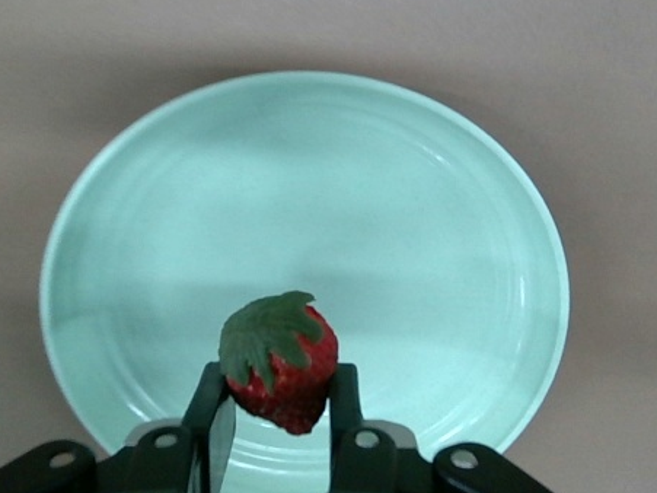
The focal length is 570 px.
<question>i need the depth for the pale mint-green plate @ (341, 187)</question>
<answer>~0.22 m</answer>
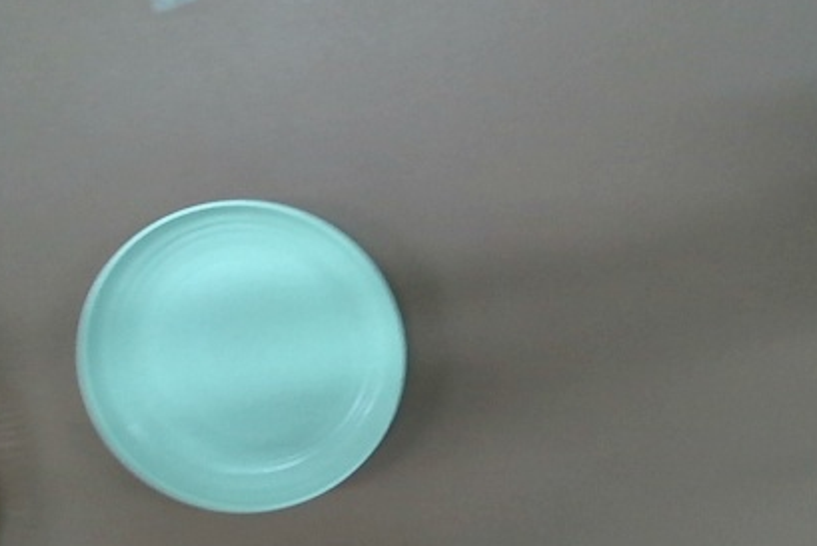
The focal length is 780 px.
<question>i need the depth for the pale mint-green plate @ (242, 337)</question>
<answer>~0.49 m</answer>
